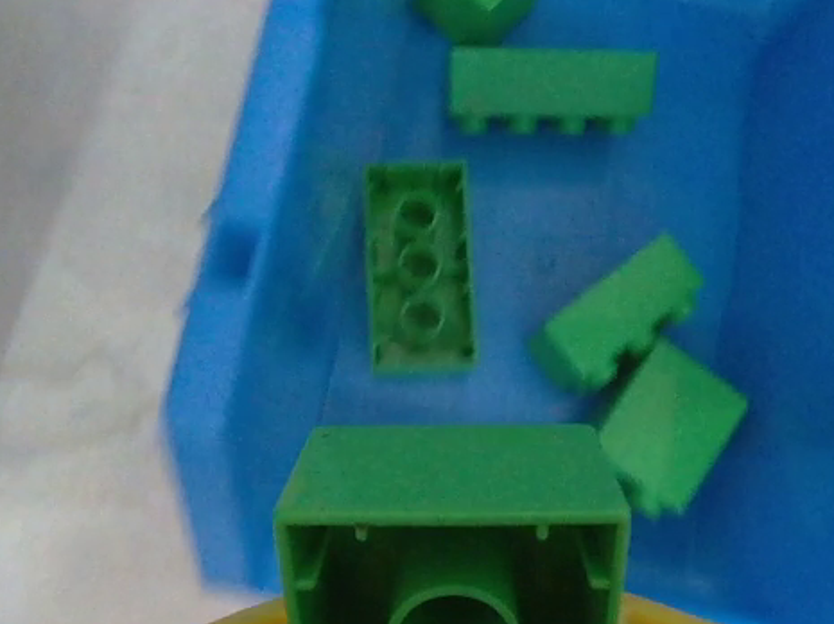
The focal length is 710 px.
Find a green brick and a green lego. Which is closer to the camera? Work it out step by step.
Green brick: pixel (452, 556), depth ≈ 7.3 cm
Green lego: pixel (417, 228), depth ≈ 21.8 cm
Comparison: 7.3 < 21.8
Closer: green brick
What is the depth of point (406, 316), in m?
0.214
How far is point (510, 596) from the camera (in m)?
0.072
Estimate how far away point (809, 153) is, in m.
0.205
